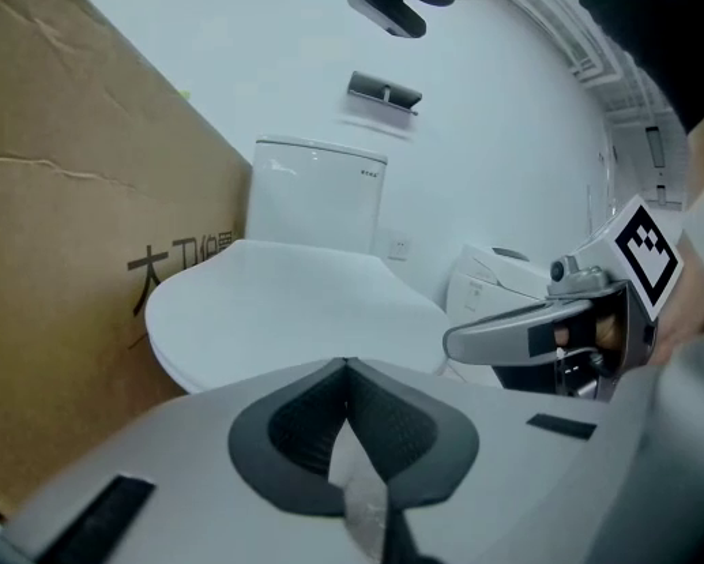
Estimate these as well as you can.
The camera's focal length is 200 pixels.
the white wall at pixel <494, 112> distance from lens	0.75 metres
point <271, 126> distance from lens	0.59 metres
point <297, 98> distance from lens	0.58 metres
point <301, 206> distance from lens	0.48 metres
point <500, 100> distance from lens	0.74 metres
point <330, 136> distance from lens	0.65 metres
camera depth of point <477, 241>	0.93 metres
